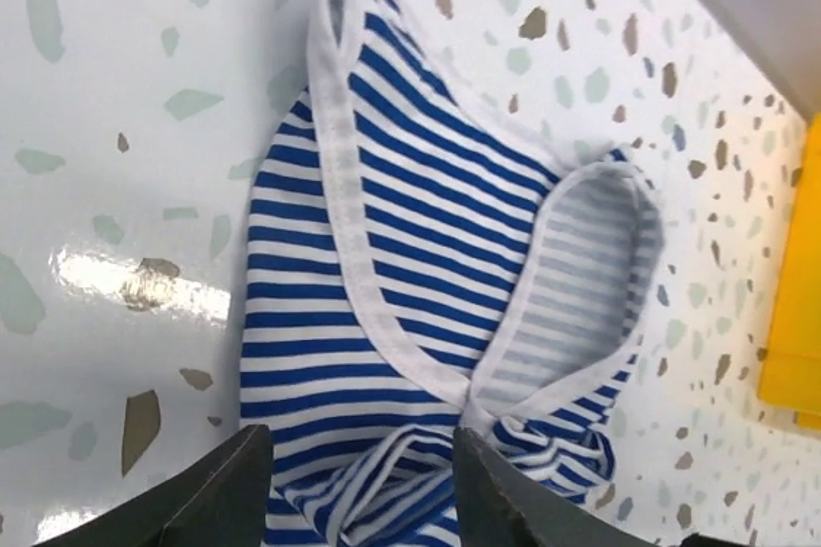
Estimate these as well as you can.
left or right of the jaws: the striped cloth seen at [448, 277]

To line up with the striped cloth seen at [448, 277], the gripper must shift right.

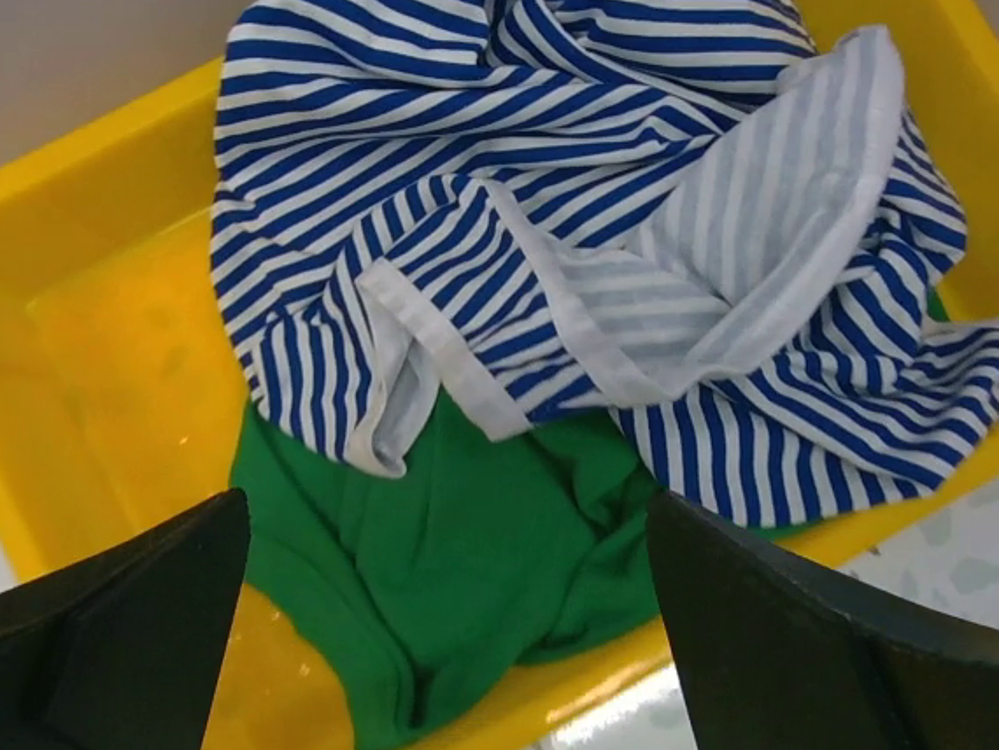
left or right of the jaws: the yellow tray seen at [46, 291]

To line up with the yellow tray seen at [46, 291], the gripper must shift left.

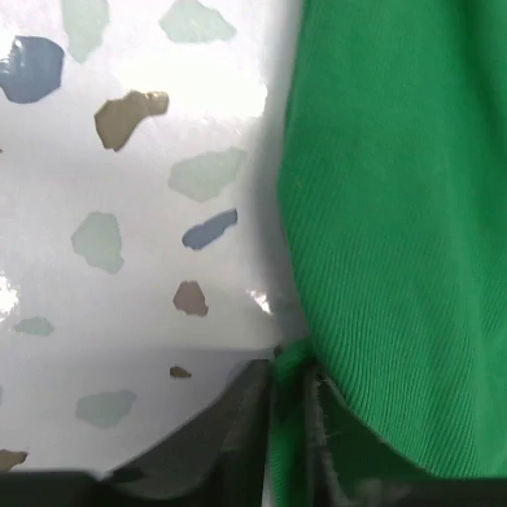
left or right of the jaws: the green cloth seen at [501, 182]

To line up with the green cloth seen at [501, 182], the gripper must shift right.

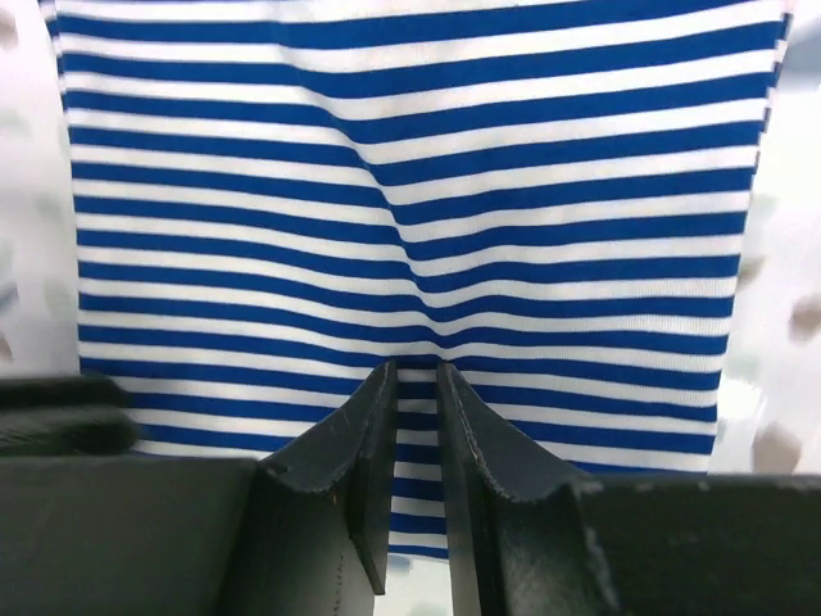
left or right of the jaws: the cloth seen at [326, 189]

To line up with the cloth seen at [326, 189], the gripper must shift left.

